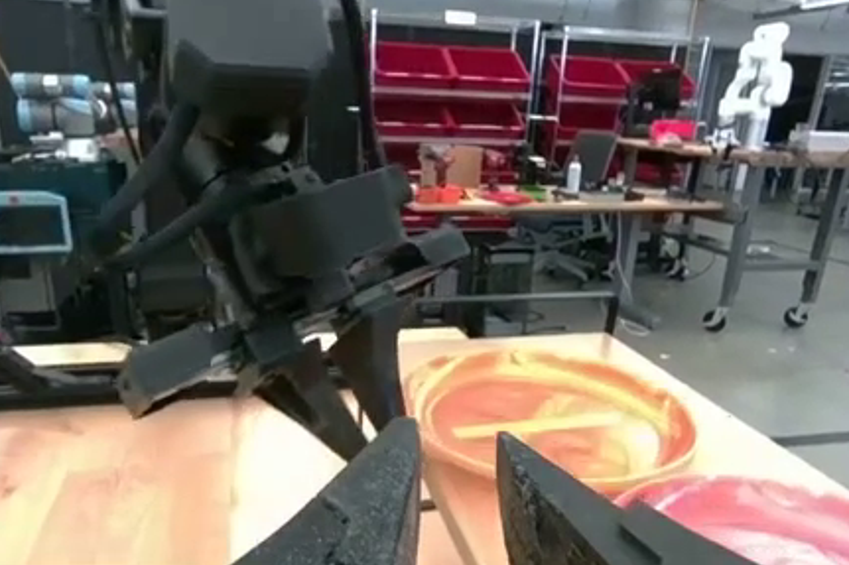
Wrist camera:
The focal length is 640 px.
- If you kept only the pixel columns with index below width / 2, would the part of the orange plate at column 552, row 418 still be visible?
- No.
- Which half of the frame is the better place to drop a tool that must not touch the part of the orange plate at column 552, row 418, left or right?
- Left.
- Would the pink-red plate at column 779, row 526 be cut away before the middle if you cropped the photo bit by bit from its left side?
- No.
